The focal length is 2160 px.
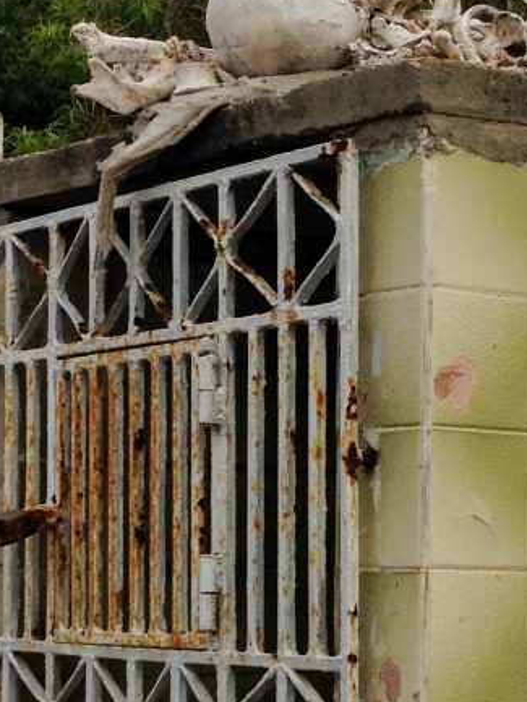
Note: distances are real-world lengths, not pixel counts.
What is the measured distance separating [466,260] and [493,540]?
0.47m

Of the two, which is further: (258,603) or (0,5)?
(0,5)

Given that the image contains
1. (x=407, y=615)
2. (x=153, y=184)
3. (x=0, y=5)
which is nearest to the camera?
(x=407, y=615)

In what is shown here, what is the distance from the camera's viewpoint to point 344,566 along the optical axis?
3.59 metres

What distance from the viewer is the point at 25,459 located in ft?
14.7

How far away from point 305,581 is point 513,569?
64 centimetres

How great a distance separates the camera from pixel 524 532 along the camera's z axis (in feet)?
11.9

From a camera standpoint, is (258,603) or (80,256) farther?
(80,256)

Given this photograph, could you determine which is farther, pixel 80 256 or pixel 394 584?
pixel 80 256

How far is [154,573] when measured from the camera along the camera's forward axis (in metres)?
3.99

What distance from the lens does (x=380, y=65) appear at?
12.0 feet

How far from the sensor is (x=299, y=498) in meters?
4.17

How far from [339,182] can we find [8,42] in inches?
623

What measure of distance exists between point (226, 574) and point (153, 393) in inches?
16.0

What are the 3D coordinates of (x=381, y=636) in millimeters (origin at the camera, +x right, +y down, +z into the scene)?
(195, 471, 3559)

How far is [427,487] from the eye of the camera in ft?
11.5

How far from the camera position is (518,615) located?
359cm

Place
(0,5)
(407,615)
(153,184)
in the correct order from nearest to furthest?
(407,615), (153,184), (0,5)

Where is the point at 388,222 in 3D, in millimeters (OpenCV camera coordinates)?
(209, -214, 3608)

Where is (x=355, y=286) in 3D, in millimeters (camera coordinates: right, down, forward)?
(155, -109, 3621)

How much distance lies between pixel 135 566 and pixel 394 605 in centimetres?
69

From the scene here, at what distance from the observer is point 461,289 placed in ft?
11.7

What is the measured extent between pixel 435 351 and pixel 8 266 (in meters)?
1.33
